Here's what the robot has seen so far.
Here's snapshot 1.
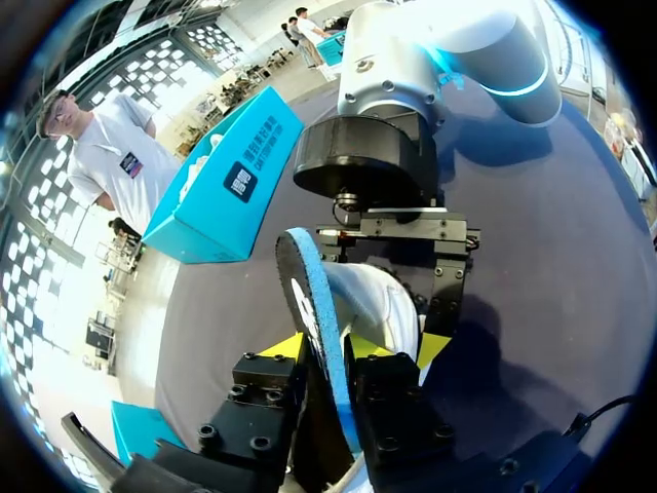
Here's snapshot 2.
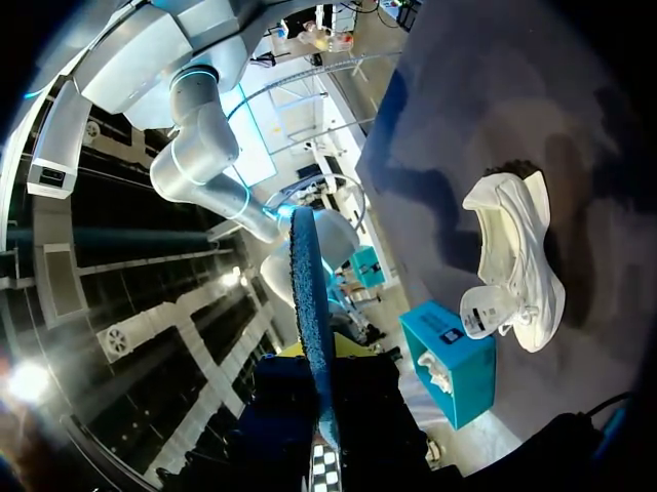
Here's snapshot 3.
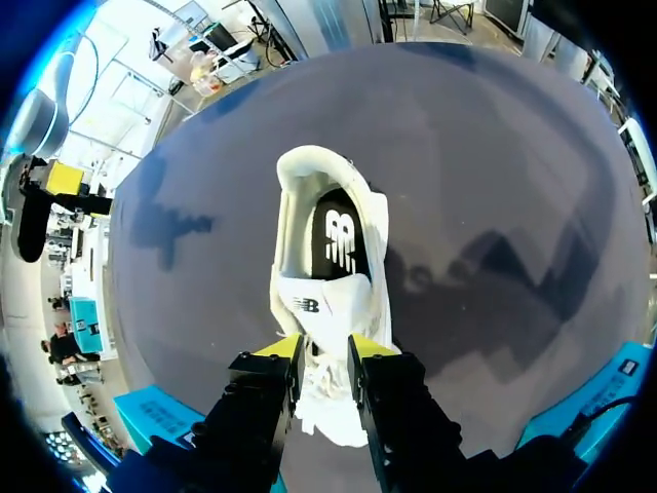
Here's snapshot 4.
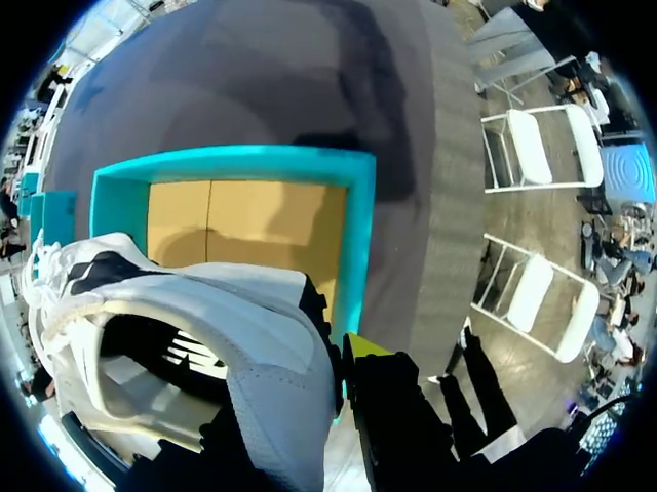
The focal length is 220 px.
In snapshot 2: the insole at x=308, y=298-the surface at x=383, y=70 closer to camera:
the insole at x=308, y=298
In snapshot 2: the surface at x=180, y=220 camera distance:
530.6 cm
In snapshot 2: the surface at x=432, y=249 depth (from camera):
58.3 cm
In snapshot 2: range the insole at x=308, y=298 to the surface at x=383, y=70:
205.6 cm
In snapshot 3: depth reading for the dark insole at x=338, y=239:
18.7 cm
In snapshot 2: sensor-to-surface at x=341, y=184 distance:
408.1 cm
